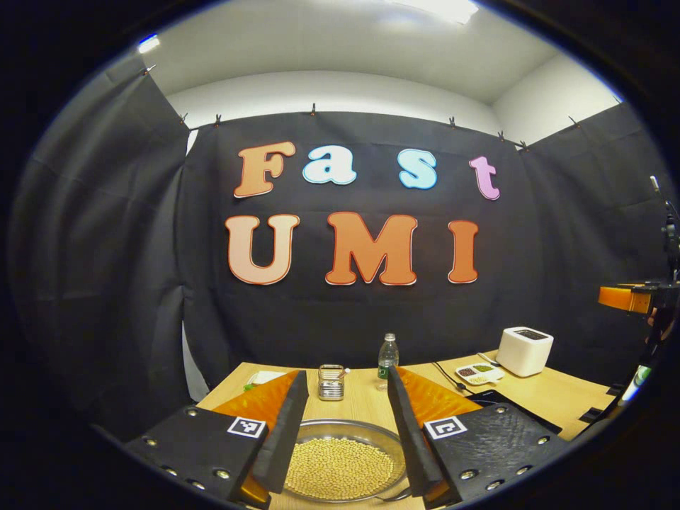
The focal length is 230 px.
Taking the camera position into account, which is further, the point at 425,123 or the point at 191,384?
the point at 425,123

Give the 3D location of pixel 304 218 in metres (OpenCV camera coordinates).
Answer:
(-0.143, -0.168, 0.902)

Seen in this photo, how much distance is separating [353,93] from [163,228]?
4.308ft

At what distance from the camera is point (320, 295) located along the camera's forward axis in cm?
87.9

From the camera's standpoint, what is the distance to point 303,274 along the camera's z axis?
2.897 feet

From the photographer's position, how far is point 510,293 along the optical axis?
2.924 feet

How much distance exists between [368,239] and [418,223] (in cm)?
23.8

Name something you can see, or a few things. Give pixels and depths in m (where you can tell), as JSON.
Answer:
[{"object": "shallow steel pot", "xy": [380, 433]}, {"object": "small wire basket", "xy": [331, 383]}, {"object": "water bottle", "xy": [387, 358]}, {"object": "white toaster", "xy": [524, 350], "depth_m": 0.502}, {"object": "cooktop", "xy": [492, 398], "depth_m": 0.380}]

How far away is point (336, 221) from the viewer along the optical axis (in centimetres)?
89.2

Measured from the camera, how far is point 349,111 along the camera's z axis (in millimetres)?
987

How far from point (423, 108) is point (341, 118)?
0.542 metres

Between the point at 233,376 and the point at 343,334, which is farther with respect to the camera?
the point at 343,334

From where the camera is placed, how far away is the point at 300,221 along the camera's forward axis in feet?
2.954

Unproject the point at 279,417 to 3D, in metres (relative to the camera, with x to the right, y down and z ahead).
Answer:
(-0.028, 0.082, 0.073)

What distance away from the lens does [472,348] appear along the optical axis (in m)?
0.865

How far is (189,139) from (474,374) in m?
1.822

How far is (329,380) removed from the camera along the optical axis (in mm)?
561

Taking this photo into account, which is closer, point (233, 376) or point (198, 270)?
point (233, 376)
